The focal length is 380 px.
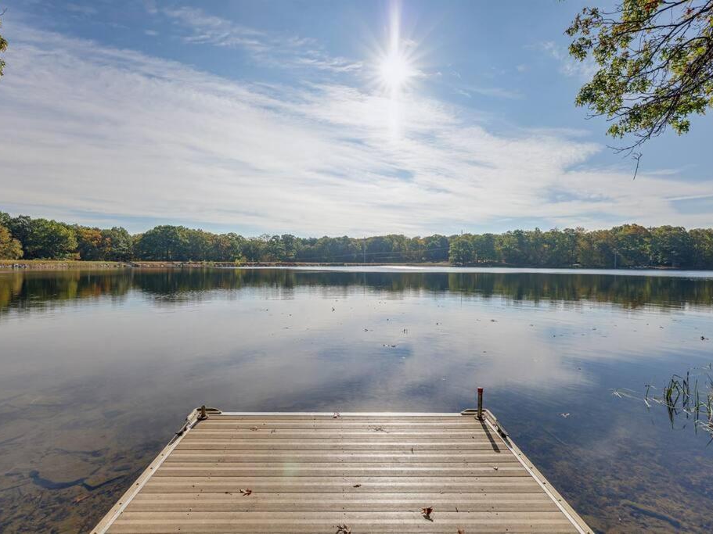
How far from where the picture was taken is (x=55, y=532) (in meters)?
7.12

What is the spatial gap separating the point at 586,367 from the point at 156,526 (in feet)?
67.1

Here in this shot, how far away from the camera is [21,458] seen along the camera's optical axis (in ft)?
32.0

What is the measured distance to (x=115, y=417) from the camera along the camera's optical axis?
40.7ft

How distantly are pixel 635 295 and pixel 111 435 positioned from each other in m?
66.4

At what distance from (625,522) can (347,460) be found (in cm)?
589

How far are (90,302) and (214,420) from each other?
39.8 m

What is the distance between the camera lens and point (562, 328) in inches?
1192

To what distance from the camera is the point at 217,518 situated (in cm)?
635

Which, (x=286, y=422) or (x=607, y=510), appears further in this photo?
(x=286, y=422)

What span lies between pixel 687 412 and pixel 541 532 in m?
12.5

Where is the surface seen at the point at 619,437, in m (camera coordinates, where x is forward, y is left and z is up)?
(12.30, -8.26, -5.38)

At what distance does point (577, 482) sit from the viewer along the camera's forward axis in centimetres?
957

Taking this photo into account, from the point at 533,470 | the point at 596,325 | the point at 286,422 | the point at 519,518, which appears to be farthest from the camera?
the point at 596,325

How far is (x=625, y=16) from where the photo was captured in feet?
40.8

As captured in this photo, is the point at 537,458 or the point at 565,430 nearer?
the point at 537,458

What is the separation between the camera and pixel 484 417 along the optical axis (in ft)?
36.4

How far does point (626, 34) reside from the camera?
41.9ft

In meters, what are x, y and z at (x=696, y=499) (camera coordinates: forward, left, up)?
(9.13, -7.89, -5.40)

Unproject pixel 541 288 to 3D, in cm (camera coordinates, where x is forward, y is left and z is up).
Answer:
(6720, -3191, -380)

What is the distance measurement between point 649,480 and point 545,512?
5.08m

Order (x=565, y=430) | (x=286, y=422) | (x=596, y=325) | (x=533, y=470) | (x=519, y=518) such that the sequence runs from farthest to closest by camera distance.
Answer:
(x=596, y=325), (x=565, y=430), (x=286, y=422), (x=533, y=470), (x=519, y=518)

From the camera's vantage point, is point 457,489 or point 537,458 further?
point 537,458
